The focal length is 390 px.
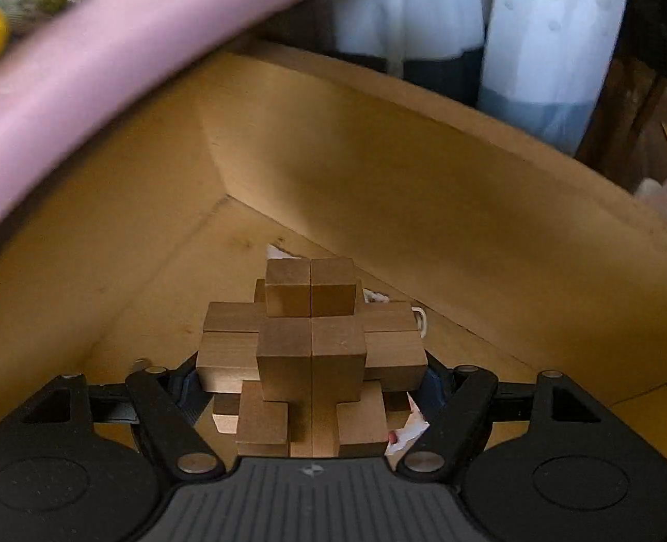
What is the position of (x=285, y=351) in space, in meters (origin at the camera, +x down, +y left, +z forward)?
(0.020, 0.012, 0.095)

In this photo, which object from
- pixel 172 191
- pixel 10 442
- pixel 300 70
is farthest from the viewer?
pixel 172 191

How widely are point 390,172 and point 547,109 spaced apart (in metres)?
0.165

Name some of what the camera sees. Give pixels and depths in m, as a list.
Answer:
- wooden burr puzzle [312, 356]: 0.095 m
- open wooden drawer [417, 202]: 0.173 m

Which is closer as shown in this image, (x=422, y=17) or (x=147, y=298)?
(x=422, y=17)

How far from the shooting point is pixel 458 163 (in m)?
0.139

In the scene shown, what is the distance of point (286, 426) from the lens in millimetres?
98

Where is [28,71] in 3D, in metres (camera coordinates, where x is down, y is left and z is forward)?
(-0.057, 0.087, 0.073)

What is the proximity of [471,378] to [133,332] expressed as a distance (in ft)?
0.756

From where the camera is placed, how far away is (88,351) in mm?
233

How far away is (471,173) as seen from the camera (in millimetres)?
139

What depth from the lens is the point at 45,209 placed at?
0.159m

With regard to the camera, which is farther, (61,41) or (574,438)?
(61,41)

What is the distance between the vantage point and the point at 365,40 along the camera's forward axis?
0.697 feet

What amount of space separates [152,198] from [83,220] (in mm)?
52

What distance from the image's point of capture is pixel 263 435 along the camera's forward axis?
0.314 feet

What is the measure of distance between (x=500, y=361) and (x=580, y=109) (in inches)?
7.73

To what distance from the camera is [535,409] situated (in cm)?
7.6
